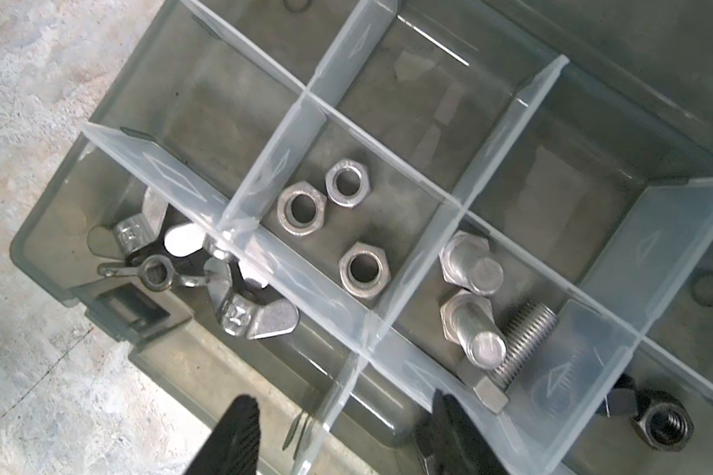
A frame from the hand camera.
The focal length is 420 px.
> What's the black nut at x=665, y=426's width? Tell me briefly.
The real width of the black nut at x=665, y=426 is roughly 0.9 inches.
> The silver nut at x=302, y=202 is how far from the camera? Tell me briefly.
The camera is separated from the silver nut at x=302, y=202 by 8.5 inches.
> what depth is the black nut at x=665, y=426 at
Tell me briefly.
In camera coordinates, the black nut at x=665, y=426 has a depth of 7.4 inches.
